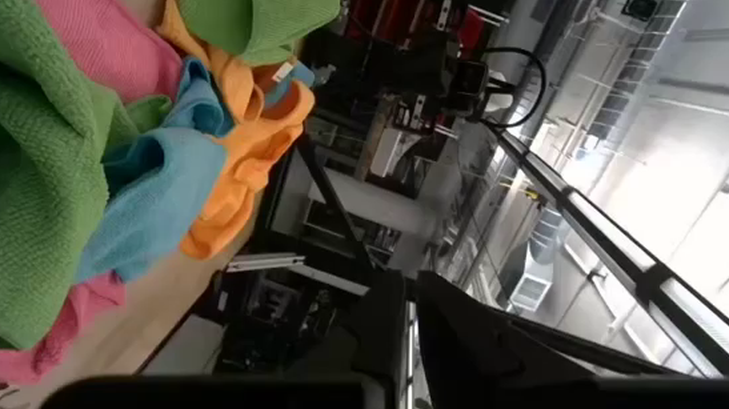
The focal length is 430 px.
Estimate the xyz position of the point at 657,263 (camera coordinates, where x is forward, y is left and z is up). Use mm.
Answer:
(1894, -1327, -265)

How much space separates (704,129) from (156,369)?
334.5cm

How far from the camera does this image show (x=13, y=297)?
0.515 ft

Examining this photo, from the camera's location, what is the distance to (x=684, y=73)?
313.4 centimetres

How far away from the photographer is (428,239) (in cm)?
499.5

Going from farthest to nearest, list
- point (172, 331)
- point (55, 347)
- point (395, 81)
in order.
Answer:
point (395, 81) → point (172, 331) → point (55, 347)

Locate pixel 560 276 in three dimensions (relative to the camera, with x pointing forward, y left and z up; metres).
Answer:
(3.879, -1.797, -0.661)

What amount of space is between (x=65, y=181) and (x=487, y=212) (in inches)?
198.20

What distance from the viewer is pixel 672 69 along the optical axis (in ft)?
10.810

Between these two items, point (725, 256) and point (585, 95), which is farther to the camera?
point (585, 95)

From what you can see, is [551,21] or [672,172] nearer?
[672,172]

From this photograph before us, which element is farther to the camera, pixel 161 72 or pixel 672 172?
pixel 672 172

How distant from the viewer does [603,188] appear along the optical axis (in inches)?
140.99

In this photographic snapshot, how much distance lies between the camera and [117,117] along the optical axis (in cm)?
23.1

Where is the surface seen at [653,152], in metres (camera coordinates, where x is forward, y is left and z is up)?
(3.110, -2.128, 0.382)

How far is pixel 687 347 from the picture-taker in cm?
151.2

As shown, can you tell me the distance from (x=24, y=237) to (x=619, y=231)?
8.784 feet

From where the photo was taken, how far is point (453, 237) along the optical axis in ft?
16.562

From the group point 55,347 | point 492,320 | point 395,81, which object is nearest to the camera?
point 492,320

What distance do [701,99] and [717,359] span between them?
86.63 inches

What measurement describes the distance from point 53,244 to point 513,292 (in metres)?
4.218

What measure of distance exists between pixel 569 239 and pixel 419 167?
1.747 m

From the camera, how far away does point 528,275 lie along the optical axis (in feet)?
12.849
